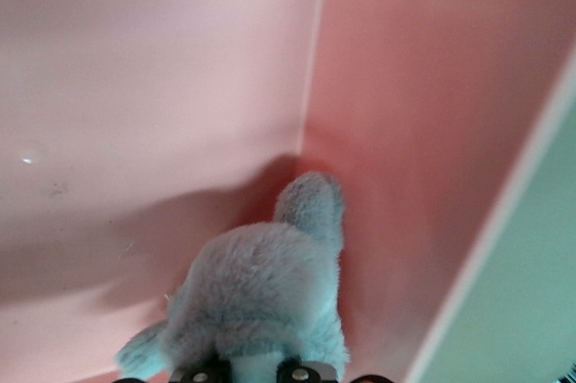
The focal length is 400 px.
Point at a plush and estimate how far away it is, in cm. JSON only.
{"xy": [255, 304], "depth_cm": 12.6}
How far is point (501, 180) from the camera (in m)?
0.097
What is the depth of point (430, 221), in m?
0.121
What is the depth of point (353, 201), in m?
0.156
